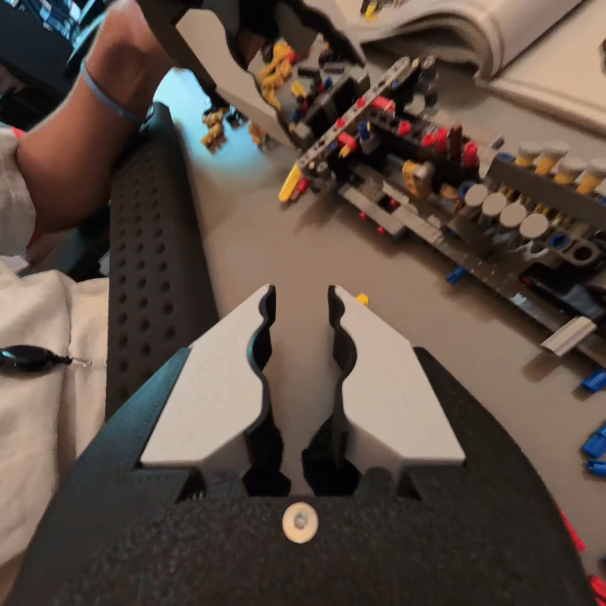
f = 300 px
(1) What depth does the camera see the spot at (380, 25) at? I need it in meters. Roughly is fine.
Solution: About 0.25 m.
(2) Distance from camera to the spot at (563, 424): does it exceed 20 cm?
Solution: No.
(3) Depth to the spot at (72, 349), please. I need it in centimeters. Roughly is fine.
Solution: About 26 cm.
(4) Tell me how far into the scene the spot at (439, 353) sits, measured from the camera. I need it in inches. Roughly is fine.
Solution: About 5 in.
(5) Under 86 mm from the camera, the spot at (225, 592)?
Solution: Yes.
